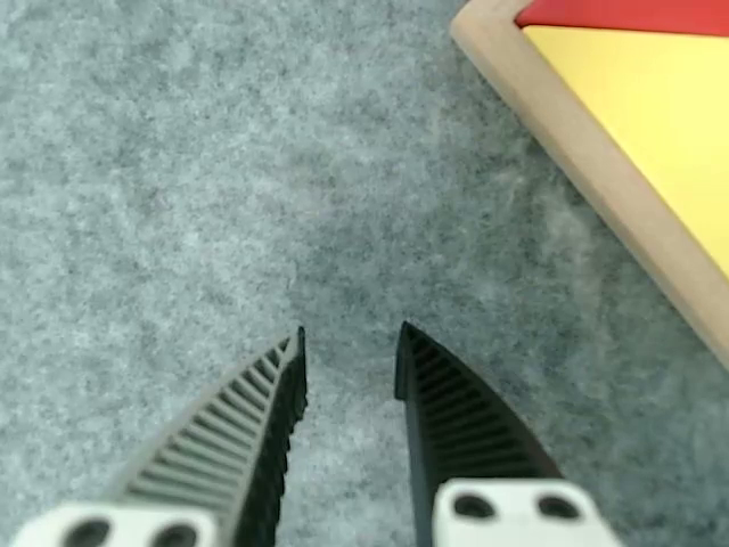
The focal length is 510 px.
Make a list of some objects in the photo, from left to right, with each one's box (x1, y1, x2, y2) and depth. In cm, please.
wooden puzzle tray: [451, 0, 729, 367], 11.3 cm
yellow puzzle piece: [523, 26, 729, 276], 11.2 cm

